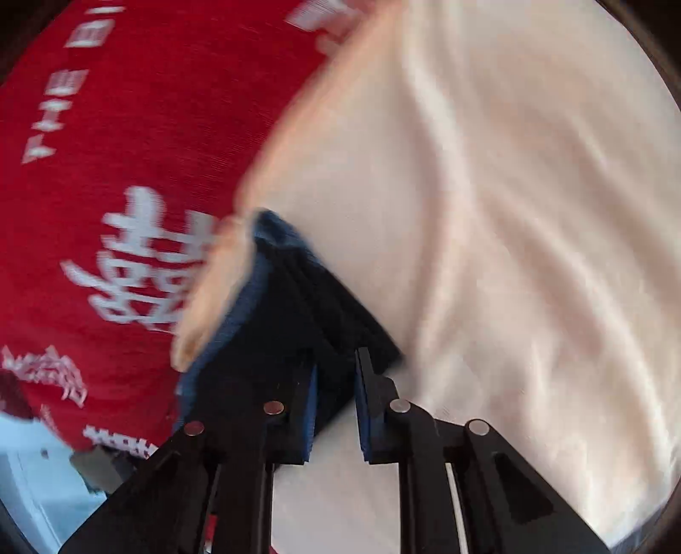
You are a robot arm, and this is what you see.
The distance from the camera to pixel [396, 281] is 14.9 cm.
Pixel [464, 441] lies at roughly 6.6 cm from the camera.
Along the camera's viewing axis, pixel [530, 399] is 11.0 cm out.
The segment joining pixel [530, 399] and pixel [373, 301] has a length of 11.6 cm.
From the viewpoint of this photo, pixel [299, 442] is 6.9 cm away.
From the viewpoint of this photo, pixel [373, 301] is 15.6 cm away.
